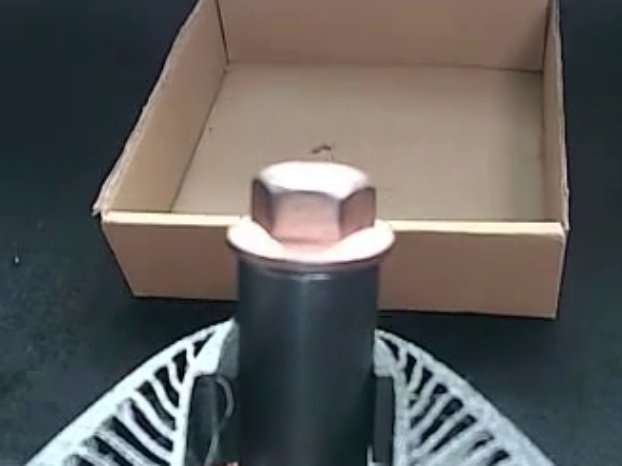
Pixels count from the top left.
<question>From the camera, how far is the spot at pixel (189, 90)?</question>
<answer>36.6 centimeters</answer>
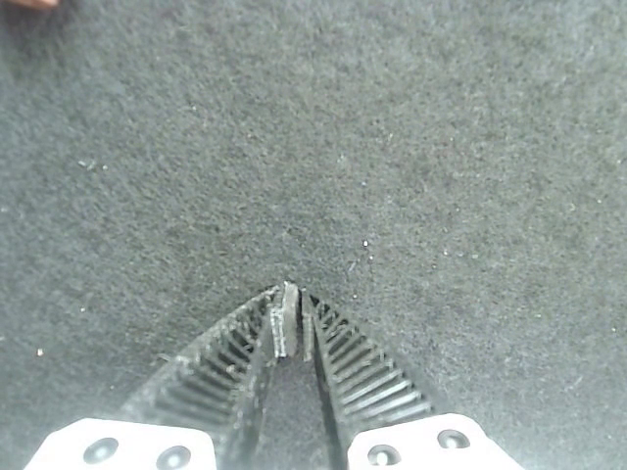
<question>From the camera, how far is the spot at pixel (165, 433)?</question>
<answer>7.6 centimeters</answer>
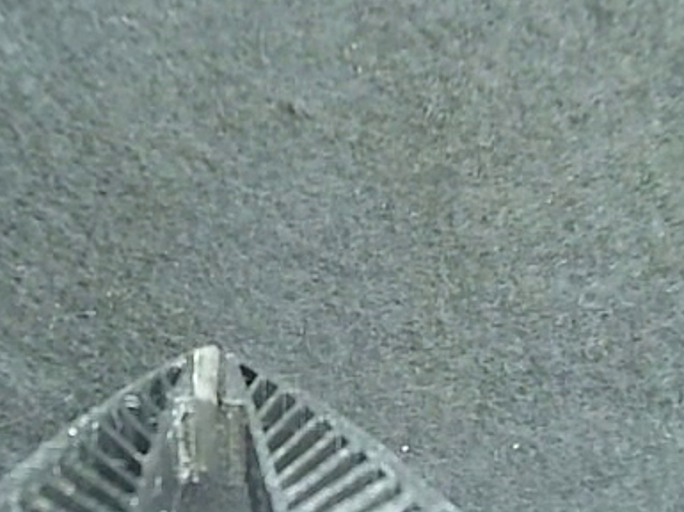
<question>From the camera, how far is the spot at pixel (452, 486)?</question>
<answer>13.5 centimeters</answer>
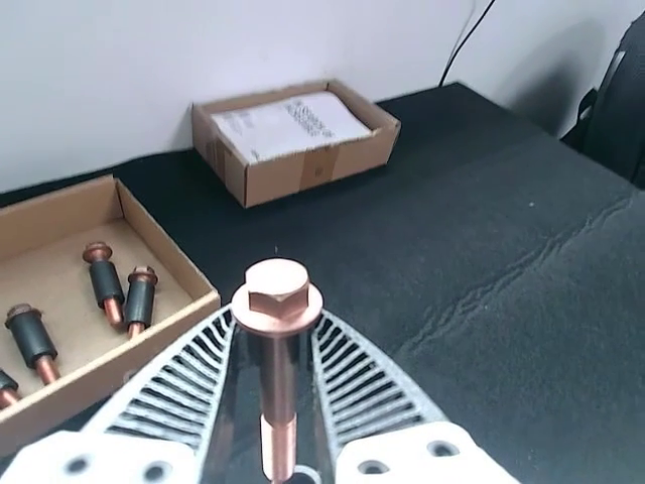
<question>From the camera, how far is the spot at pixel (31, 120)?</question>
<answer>40.7 centimeters</answer>
